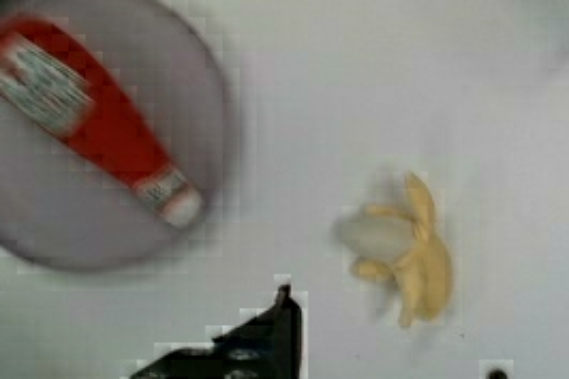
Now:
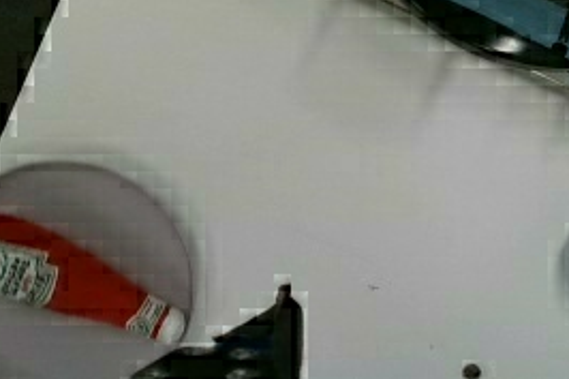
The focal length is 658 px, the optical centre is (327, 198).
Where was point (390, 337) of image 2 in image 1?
out of view
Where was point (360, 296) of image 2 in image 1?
hidden
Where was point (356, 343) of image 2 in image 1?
out of view
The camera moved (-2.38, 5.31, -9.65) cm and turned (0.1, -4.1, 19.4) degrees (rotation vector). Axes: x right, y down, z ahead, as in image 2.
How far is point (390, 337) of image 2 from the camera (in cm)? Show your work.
Match in image 1: out of view, so can't triangulate
Depth by eye ≈ 59.5 cm
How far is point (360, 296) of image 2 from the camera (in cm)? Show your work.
Match in image 1: hidden, so can't triangulate
Depth by eye ≈ 59.4 cm
